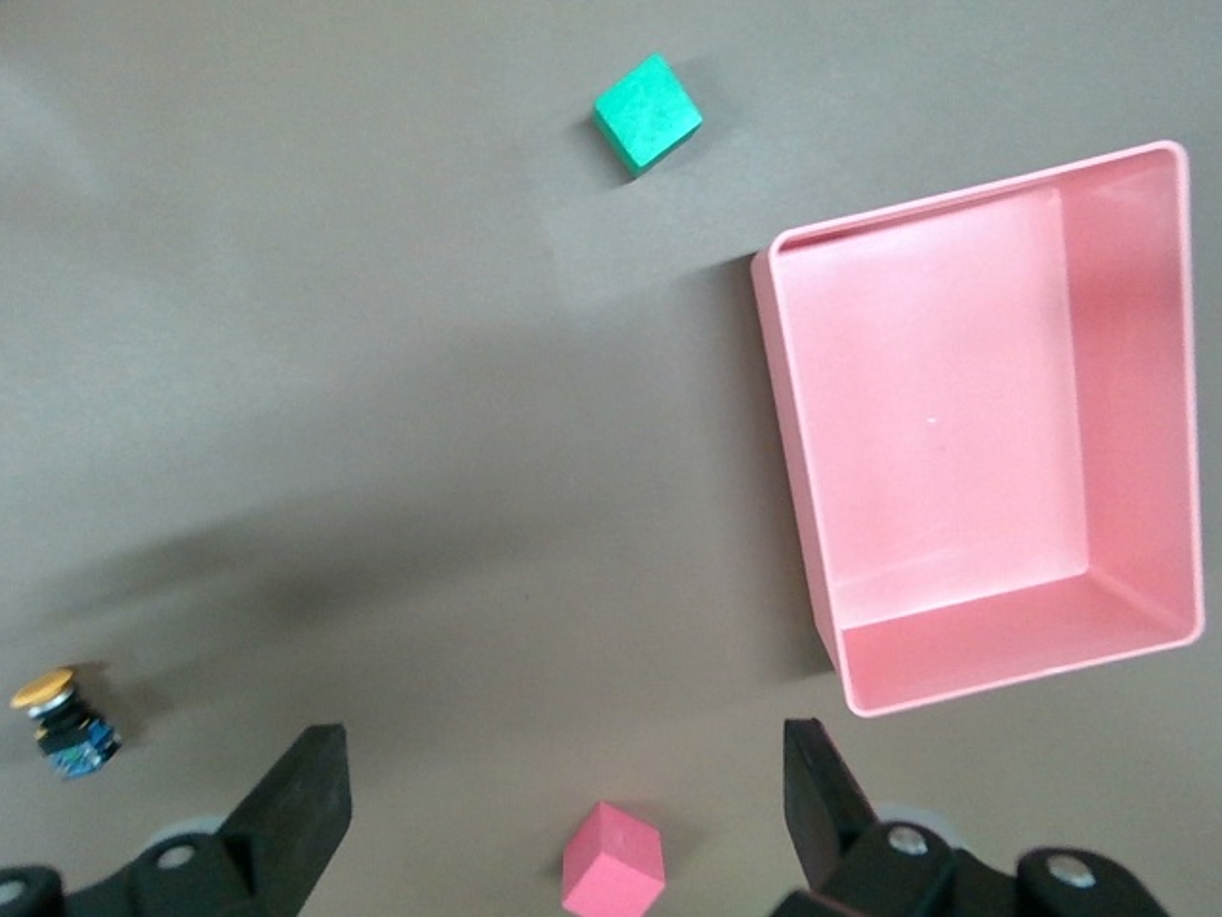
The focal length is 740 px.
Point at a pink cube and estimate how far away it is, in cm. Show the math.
Location: (613, 854)
Opposite edges: (564, 859), (661, 859)
Apparent size = 661 - 564 = 97 px
True size ≈ 8.0 cm
Depth = focal length × true size / apparent size = 740 × 8.0 / 97 = 61.0 cm
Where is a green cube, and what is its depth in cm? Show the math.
Location: (646, 113)
Opposite edges: (610, 143), (682, 86)
Apparent size = √((682 - 610)² + (143 - 86)²) = 92 px
True size ≈ 5.4 cm
Depth = focal length × true size / apparent size = 740 × 5.4 / 92 = 43.4 cm
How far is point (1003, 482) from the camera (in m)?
0.559
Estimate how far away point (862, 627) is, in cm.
58.1
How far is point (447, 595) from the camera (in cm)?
57.1
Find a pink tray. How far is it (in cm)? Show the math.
Location: (982, 344)
Opposite edges: (965, 192), (1053, 671)
Apparent size = √((1053 - 965)² + (671 - 192)²) = 487 px
True size ≈ 32.7 cm
Depth = focal length × true size / apparent size = 740 × 32.7 / 487 = 49.7 cm
